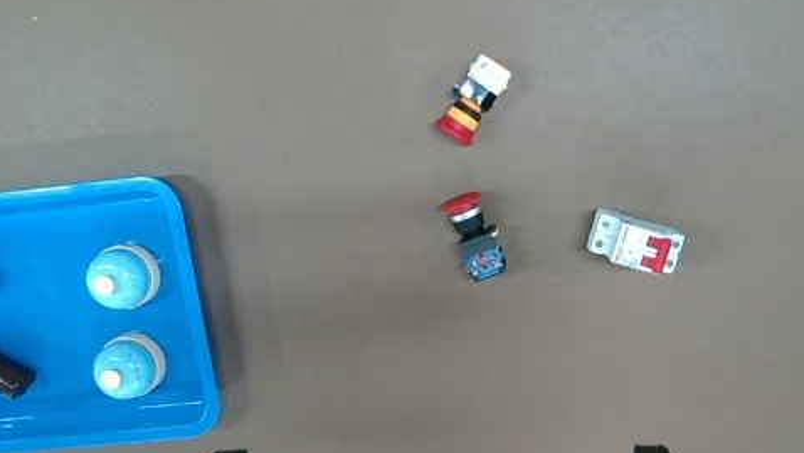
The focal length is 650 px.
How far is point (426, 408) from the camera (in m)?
0.659
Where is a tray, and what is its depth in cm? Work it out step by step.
Location: (37, 236)
Endpoints: (59, 187), (82, 445)
Span in the image = √((82 - 59)² + (445 - 187)²) = 259 px
Physical span ≈ 26.5 cm
Distance from the camera = focal length · physical span / span in the image = 650 · 26.5 / 259 = 66.5 cm
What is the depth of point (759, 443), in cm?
64.4
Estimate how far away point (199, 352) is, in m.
0.627
